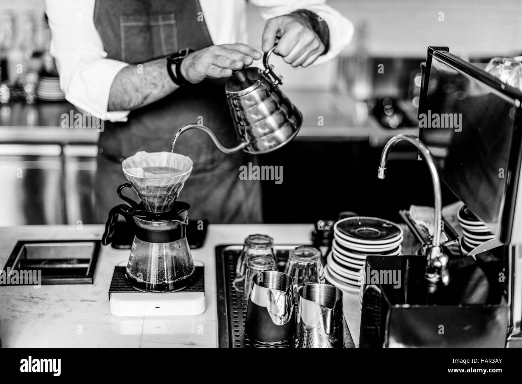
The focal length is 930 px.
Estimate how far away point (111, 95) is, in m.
1.909
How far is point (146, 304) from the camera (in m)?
1.503
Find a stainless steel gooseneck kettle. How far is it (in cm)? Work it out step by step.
Position in the image: (257, 111)
Edges: (248, 152), (272, 47)
Apparent span = √((272 - 248)² + (152 - 47)²) = 108 px
Real span ≈ 18.3 cm
Distance = focal length × real span / apparent span = 930 × 18.3 / 108 = 157.6 cm
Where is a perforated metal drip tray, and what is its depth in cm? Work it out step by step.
Position in the image: (234, 300)
Edges: (226, 245), (256, 347)
Apparent span = √((256 - 226)² + (347 - 245)²) = 106 px
Real span ≈ 17.9 cm
Distance = focal length × real span / apparent span = 930 × 17.9 / 106 = 157.0 cm
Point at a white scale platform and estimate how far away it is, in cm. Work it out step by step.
Position in the image: (156, 301)
Edges: (109, 298), (203, 297)
Apparent span = √((203 - 109)² + (298 - 297)²) = 94 px
Real span ≈ 15.4 cm
Distance = focal length × real span / apparent span = 930 × 15.4 / 94 = 152.4 cm
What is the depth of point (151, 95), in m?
1.900
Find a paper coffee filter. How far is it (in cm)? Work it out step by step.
Position in the image: (155, 183)
Edges: (122, 167), (182, 185)
Apparent span = √((182 - 122)² + (185 - 167)²) = 63 px
Real span ≈ 10.1 cm
Distance = focal length × real span / apparent span = 930 × 10.1 / 63 = 149.1 cm
